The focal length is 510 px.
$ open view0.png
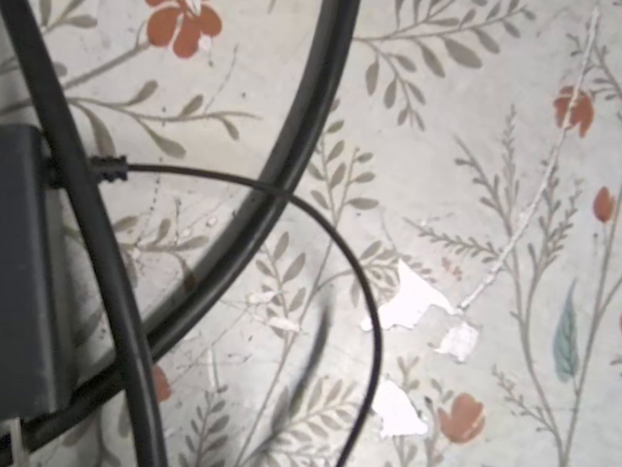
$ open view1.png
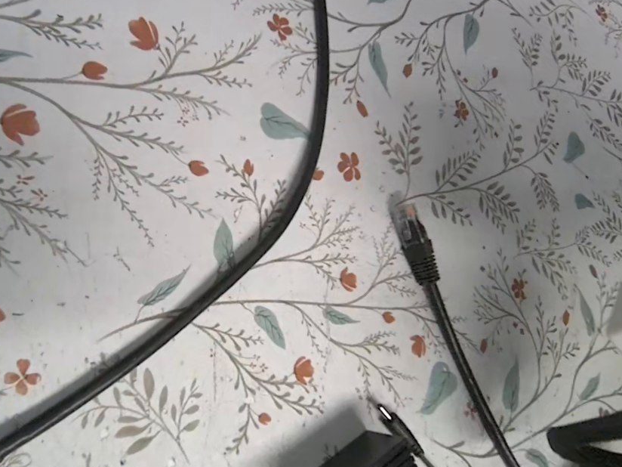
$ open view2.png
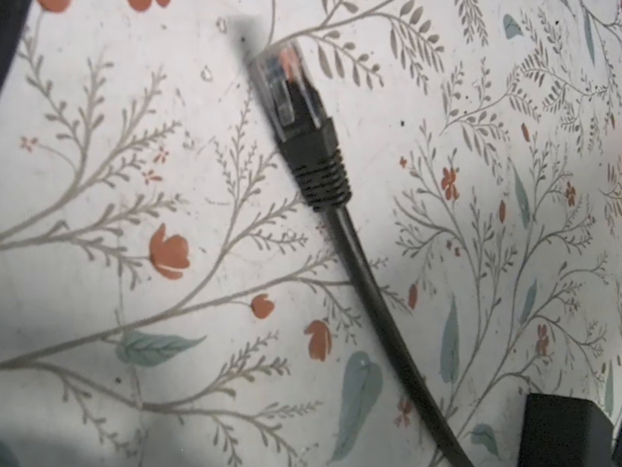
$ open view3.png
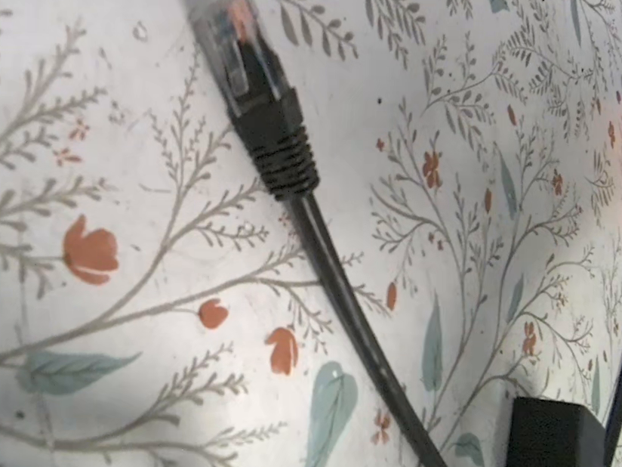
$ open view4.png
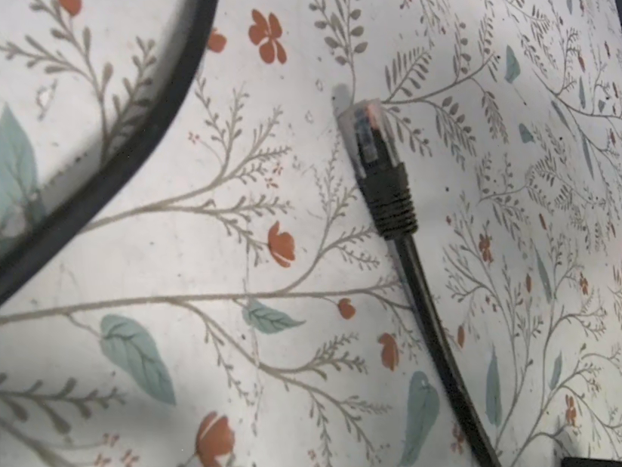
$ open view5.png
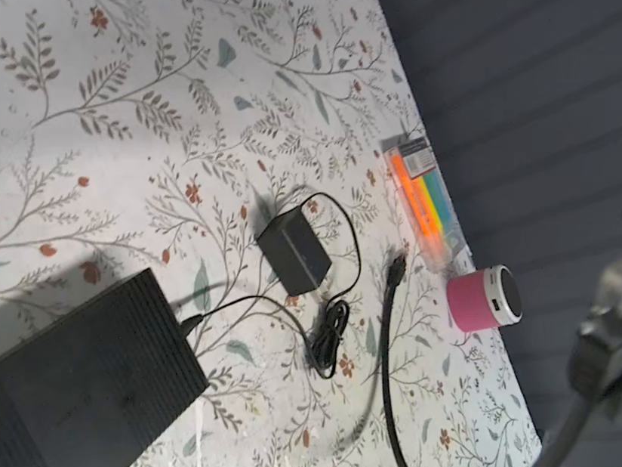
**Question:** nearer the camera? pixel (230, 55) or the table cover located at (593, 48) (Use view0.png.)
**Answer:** Pixel (230, 55).

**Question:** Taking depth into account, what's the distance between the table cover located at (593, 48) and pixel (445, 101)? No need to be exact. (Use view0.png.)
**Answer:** 45 millimetres.

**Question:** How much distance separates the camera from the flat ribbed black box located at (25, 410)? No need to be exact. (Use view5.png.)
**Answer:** 173 millimetres.

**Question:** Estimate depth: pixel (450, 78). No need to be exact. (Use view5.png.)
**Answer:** 744 millimetres.

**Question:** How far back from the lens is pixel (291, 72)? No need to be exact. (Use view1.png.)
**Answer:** 287 millimetres.

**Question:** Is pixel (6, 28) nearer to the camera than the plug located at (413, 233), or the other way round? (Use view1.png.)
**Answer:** Pixel (6, 28).

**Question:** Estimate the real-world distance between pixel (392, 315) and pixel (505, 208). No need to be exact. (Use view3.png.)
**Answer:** 102 millimetres.

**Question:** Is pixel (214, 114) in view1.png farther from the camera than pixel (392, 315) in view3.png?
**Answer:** Yes.

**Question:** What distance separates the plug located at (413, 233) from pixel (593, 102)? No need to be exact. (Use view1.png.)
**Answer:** 247 millimetres.

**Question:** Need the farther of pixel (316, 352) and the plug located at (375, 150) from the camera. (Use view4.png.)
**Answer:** The plug located at (375, 150).

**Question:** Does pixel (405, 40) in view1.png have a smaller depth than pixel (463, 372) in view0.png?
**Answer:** No.

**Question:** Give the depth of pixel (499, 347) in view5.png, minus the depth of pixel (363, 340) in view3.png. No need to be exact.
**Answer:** 556 millimetres.

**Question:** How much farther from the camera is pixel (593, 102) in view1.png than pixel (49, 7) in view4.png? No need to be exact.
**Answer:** 356 millimetres.

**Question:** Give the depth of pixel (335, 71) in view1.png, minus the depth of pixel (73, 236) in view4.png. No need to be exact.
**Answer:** 218 millimetres.

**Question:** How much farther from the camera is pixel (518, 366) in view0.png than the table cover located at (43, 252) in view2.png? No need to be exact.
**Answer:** 52 millimetres.

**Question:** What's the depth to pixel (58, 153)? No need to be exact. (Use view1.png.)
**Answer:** 202 millimetres.

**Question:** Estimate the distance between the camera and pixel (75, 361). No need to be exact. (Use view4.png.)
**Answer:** 90 millimetres.

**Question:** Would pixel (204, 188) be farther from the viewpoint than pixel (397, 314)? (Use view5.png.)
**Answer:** No.

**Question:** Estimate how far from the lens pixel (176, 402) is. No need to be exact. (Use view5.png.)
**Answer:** 231 millimetres.

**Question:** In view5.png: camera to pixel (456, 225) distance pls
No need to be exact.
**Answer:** 654 millimetres.

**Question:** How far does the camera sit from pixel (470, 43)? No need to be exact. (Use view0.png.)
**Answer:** 142 millimetres.

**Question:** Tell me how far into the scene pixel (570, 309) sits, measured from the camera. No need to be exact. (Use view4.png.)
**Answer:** 324 millimetres.

